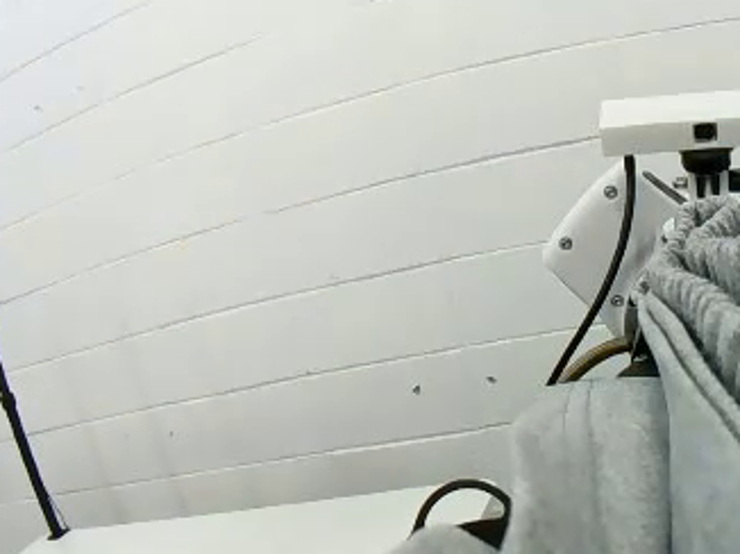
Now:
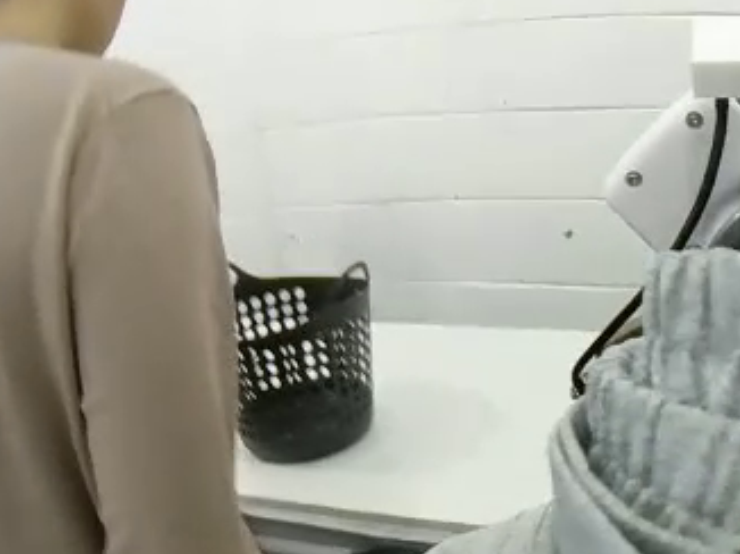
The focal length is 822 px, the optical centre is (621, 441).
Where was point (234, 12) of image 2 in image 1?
[78, 232]
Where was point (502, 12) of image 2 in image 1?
[312, 192]
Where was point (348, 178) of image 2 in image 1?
[206, 373]
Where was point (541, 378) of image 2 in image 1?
[381, 543]
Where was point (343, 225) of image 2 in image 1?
[211, 418]
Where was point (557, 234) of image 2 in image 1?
[404, 392]
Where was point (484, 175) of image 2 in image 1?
[326, 350]
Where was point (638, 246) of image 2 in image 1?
[480, 389]
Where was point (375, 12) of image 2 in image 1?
[200, 212]
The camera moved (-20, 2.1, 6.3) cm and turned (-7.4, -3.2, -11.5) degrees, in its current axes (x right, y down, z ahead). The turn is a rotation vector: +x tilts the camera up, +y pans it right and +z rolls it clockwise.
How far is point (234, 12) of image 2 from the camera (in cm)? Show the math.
Match in image 1: (78, 232)
Lens distortion: too large to triangulate
Depth by eye ~ 160.4 cm
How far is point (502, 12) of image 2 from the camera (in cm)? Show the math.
Match in image 1: (312, 192)
Lens distortion: too large to triangulate
Depth by eye ~ 156.2 cm
